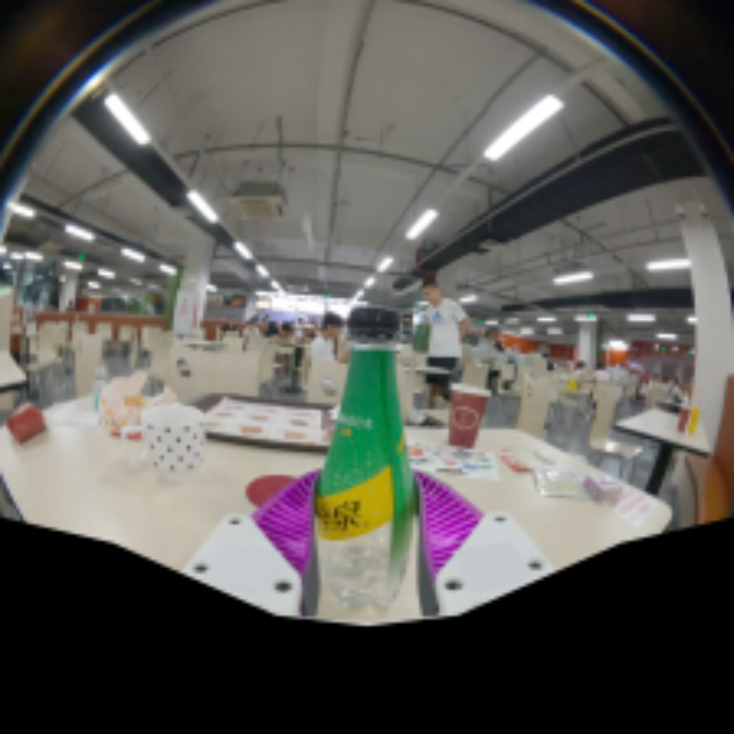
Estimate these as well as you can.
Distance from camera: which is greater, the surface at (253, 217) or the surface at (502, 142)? surface at (253, 217)
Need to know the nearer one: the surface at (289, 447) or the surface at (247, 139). surface at (289, 447)
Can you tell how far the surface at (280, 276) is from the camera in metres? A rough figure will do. 7.3
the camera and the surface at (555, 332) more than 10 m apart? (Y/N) N
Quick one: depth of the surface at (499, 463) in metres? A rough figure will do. 0.5
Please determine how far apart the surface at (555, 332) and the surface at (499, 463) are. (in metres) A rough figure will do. 8.0
